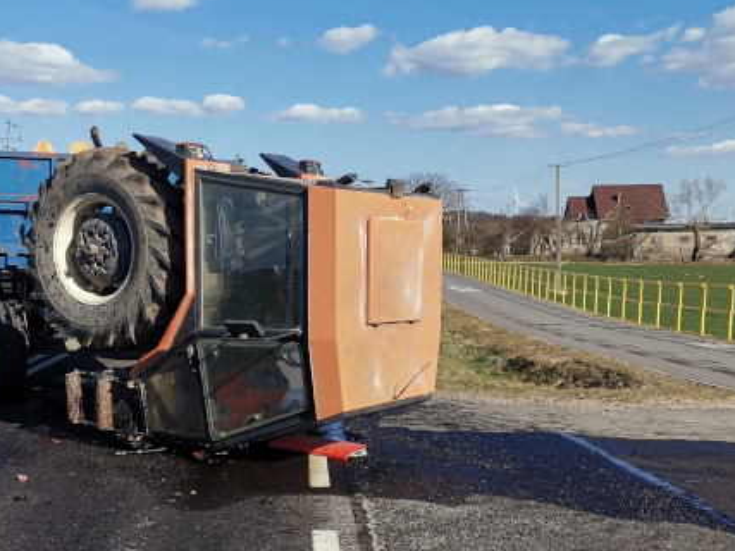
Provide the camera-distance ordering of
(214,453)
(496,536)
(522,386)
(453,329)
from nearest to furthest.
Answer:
1. (496,536)
2. (214,453)
3. (522,386)
4. (453,329)

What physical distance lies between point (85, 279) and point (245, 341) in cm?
185

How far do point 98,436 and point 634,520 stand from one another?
182 inches

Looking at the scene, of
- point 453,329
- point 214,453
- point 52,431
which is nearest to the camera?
point 214,453

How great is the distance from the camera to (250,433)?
22.1 ft

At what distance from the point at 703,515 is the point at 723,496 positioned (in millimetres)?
696

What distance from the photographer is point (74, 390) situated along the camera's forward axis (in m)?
7.47

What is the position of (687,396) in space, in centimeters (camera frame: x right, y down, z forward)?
(400, 155, 1282)

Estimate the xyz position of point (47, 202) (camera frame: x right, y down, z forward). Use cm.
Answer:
(-259, -60, 779)

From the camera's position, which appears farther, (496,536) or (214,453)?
(214,453)

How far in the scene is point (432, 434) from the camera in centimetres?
918

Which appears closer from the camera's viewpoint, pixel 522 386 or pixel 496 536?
pixel 496 536

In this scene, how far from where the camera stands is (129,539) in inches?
217

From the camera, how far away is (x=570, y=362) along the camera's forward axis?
15773 mm

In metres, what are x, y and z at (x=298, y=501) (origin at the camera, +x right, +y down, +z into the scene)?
(-0.47, 1.55, 6.60)

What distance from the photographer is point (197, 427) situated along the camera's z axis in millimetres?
6795

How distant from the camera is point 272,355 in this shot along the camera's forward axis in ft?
21.8

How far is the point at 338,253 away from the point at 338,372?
0.80 metres

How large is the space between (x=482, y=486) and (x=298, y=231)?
228 centimetres

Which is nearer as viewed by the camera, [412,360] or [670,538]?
[670,538]

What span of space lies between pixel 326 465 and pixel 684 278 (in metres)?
62.1

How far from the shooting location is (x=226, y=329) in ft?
22.0

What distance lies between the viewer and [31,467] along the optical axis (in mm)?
7296
